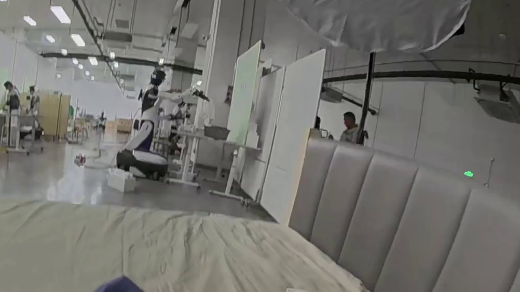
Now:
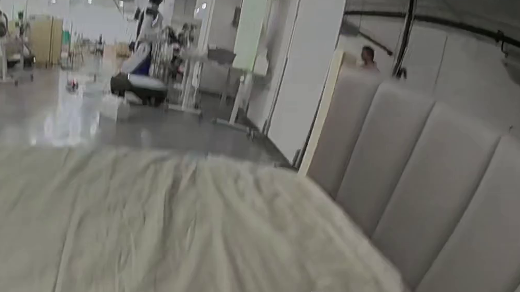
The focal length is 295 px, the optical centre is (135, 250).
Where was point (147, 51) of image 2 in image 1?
[149, 129]
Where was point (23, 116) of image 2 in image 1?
[32, 184]
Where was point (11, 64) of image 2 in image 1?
[23, 134]
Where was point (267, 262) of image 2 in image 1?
[257, 274]
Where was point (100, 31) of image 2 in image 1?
[102, 108]
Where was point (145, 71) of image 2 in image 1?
[147, 147]
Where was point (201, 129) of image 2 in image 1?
[199, 199]
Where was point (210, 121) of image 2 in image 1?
[207, 192]
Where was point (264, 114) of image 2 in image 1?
[257, 184]
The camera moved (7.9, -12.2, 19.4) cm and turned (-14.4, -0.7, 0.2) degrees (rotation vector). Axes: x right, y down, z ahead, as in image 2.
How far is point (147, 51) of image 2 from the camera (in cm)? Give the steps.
Same point in image 1: (149, 129)
Lens distortion: too large to triangulate
Depth: about 307.8 cm
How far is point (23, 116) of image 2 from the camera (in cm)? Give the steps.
Same point in image 1: (32, 184)
Lens distortion: too large to triangulate
Depth: about 269.6 cm
